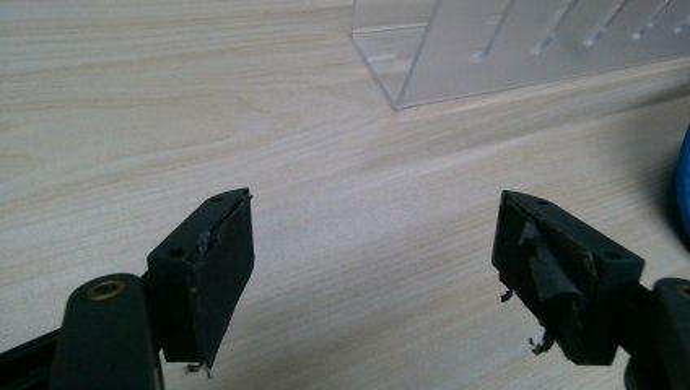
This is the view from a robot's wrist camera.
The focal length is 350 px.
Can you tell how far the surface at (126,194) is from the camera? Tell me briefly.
The distance between the lens and the surface at (126,194) is 5.4 inches.
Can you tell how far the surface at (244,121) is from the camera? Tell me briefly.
The distance between the lens and the surface at (244,121) is 6.5 inches.
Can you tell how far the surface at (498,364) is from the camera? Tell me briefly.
The distance between the lens and the surface at (498,364) is 4.9 inches.
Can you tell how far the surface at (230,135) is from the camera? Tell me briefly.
The distance between the lens and the surface at (230,135) is 6.3 inches.
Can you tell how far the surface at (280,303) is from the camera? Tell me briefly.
The distance between the lens and the surface at (280,303) is 4.9 inches.
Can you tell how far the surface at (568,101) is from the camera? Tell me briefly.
The distance between the lens and the surface at (568,101) is 8.4 inches.
